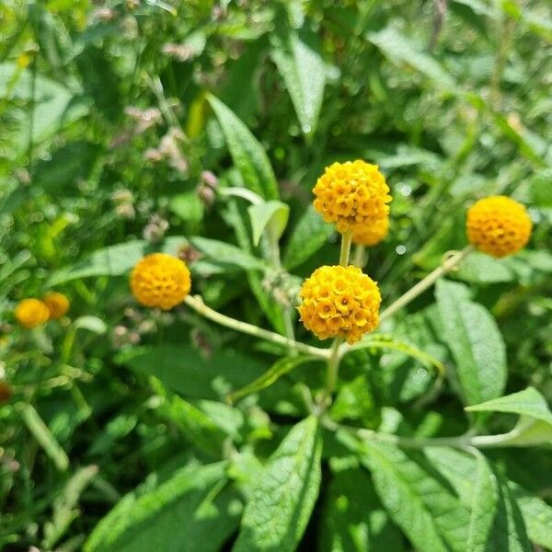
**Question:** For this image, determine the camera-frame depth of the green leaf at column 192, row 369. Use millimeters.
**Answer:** 303 millimeters.

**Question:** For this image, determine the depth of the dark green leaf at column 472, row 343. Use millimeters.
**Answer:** 287 millimeters.

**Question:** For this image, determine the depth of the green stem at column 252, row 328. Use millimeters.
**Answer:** 273 millimeters.

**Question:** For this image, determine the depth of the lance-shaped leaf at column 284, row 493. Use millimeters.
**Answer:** 251 millimeters.

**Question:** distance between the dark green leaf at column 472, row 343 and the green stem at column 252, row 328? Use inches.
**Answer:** 2.6 inches.

